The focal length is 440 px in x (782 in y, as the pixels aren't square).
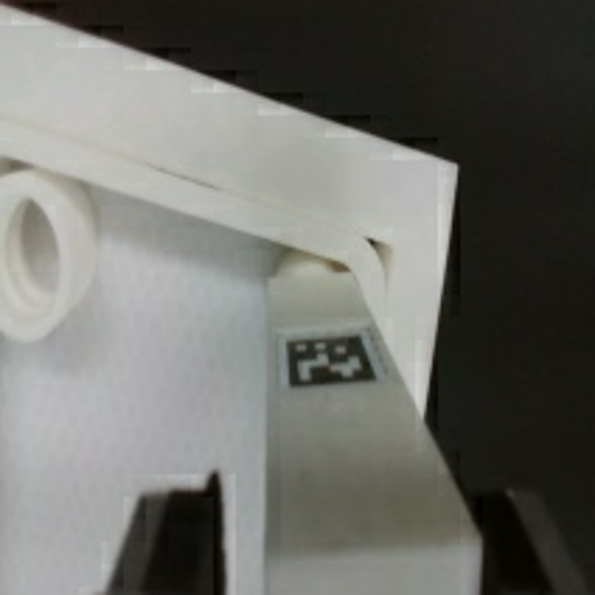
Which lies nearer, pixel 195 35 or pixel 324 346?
pixel 324 346

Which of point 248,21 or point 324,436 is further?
point 248,21

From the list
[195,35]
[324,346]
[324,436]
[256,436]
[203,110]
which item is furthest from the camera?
[256,436]

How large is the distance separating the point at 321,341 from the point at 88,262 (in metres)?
0.101

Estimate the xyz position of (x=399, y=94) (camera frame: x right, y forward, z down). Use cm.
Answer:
(4.2, 18.1, -4.7)

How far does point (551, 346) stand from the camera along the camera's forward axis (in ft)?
0.653

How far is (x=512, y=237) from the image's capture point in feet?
0.628

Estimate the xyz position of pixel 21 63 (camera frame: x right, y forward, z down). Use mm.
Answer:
(-91, 148, -44)

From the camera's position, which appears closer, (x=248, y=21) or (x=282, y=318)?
(x=282, y=318)

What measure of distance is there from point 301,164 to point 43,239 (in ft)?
0.343

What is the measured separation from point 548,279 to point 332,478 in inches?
6.25

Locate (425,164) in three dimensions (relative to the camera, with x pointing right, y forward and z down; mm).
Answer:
(47, 161, -27)

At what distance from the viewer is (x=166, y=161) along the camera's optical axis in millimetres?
154

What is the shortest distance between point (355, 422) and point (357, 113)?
11.1 cm

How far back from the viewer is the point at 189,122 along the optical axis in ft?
0.501

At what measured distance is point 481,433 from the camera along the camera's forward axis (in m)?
0.202

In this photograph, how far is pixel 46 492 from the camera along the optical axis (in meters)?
0.193

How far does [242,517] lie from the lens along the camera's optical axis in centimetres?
20.0

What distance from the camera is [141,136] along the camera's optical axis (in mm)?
153

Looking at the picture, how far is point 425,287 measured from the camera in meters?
0.166

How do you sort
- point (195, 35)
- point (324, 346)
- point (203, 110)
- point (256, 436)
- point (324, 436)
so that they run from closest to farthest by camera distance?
point (324, 436) < point (324, 346) < point (203, 110) < point (195, 35) < point (256, 436)

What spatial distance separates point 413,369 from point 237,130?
0.083 metres

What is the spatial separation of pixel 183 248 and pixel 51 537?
0.305 ft
